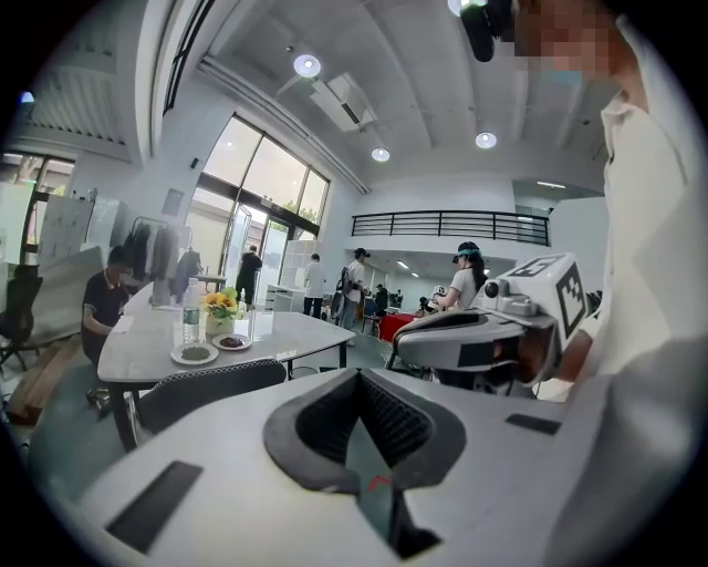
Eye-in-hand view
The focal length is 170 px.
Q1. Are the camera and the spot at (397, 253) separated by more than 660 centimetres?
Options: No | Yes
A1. No

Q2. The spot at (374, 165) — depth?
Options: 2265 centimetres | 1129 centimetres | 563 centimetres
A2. 563 centimetres

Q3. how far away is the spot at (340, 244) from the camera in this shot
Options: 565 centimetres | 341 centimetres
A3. 565 centimetres

